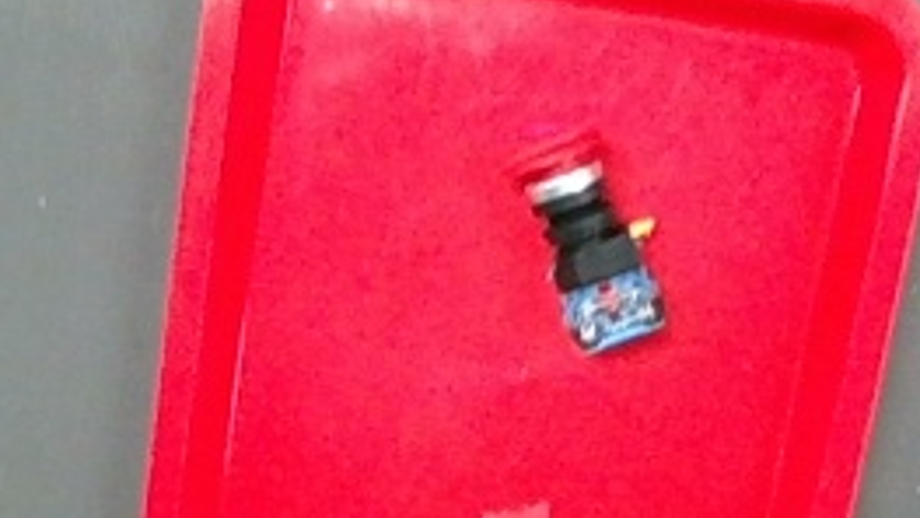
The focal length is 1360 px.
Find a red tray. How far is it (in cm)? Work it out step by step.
Location: (376, 383)
Edges: (168, 299), (868, 419)
Size in the image = sqrt((868 - 168)^2 + (419 - 299)^2) = 710 px
Actual size ≈ 26.4 cm
Depth = focal length * actual size / size in the image = 1360 * 26.4 / 710 = 50.6 cm
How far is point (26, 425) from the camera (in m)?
0.54
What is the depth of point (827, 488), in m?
0.51
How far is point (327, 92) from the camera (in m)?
0.52
